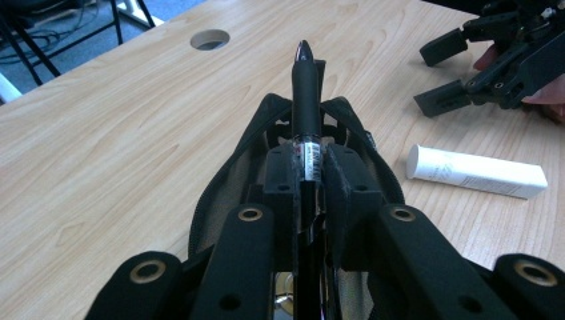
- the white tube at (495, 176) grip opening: 2 centimeters
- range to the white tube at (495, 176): 20 centimeters
